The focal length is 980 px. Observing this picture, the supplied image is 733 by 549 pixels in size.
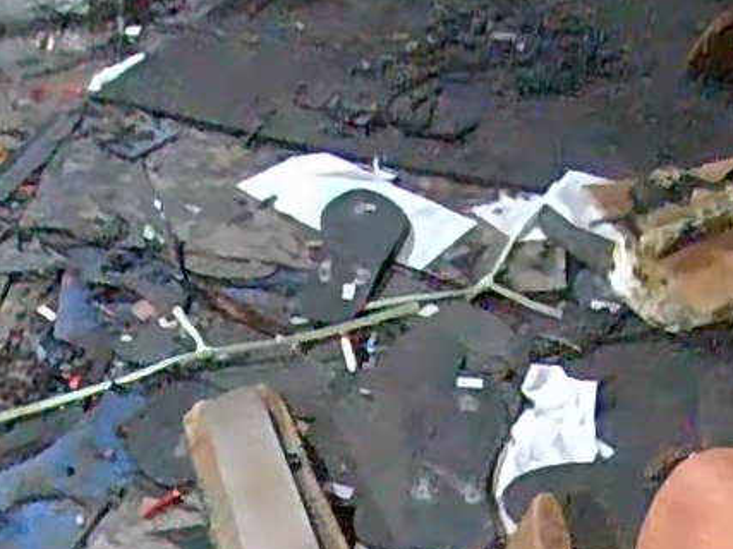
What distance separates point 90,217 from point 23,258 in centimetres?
10.3

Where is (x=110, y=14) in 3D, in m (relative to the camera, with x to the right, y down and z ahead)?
(-0.441, -0.448, 1.670)

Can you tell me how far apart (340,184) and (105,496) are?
55.9 cm

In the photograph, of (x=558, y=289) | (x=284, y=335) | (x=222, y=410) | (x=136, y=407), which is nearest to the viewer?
(x=222, y=410)

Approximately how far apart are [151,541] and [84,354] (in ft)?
0.870

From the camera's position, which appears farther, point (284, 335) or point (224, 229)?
point (224, 229)

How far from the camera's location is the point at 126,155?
4.267 ft

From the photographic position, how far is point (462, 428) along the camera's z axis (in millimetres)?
877

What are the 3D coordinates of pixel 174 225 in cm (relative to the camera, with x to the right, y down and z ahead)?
(-22.5, -5.7, 114.0)

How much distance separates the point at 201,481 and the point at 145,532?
60mm

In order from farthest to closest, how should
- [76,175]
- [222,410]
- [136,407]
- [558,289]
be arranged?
1. [76,175]
2. [558,289]
3. [136,407]
4. [222,410]

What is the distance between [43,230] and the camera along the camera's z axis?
3.657ft

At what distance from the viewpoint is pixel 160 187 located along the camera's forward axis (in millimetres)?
1210

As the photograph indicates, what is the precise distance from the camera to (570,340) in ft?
3.254

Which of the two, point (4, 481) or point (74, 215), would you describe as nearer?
point (4, 481)

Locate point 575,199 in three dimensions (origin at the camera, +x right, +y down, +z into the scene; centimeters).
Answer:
(24.9, -8.9, 116.5)

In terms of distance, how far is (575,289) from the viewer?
1096 millimetres

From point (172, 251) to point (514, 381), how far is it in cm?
42.1

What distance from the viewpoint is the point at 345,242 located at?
1113mm

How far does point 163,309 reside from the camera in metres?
1.015

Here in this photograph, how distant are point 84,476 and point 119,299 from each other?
246mm

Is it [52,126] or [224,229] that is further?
[52,126]

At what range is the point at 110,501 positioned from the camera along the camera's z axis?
31.27 inches
